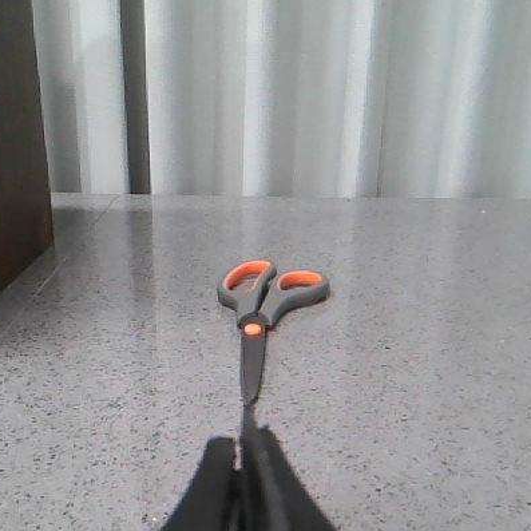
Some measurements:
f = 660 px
fingertips to the scissors near 261,300 along approach axis (cm) = 32.7
the scissors near 261,300 lateral displacement (cm) = right 1.4
